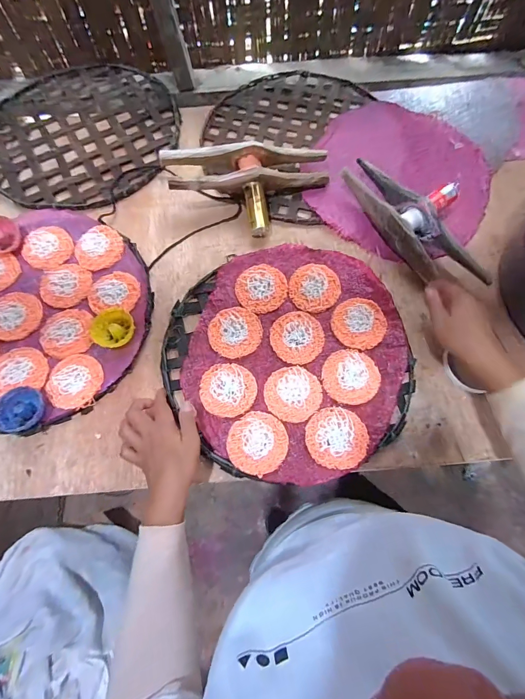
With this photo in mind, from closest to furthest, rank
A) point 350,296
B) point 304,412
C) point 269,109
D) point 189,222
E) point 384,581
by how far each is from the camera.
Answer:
point 384,581 → point 304,412 → point 350,296 → point 189,222 → point 269,109

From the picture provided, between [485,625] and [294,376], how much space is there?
328mm

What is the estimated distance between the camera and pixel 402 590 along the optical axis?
25.5 cm

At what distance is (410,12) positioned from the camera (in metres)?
0.727

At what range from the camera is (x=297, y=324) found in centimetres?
52.3

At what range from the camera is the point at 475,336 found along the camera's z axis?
1.352 feet

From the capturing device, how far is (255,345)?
517mm

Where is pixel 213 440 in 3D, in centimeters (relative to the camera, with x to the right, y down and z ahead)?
(-6.6, 12.2, 46.5)

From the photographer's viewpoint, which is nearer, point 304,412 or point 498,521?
point 304,412

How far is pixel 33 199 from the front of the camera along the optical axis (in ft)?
2.076

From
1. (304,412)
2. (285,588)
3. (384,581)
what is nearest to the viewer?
(384,581)

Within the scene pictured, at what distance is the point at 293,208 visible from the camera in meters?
0.610

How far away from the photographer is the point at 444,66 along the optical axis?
2.574 feet

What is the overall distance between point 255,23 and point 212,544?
146.6 centimetres

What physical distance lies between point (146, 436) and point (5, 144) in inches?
27.30

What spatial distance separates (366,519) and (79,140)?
830 millimetres

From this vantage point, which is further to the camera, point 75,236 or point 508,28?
point 508,28

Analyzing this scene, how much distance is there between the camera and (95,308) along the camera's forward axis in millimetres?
536

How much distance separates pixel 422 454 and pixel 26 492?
529 mm

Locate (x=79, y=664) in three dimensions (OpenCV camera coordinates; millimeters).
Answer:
(-465, 802, 882)

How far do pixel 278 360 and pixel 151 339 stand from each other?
0.642ft

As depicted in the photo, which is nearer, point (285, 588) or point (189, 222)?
point (285, 588)

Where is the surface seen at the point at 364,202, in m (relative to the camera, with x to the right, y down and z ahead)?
(0.167, -0.241, 0.566)
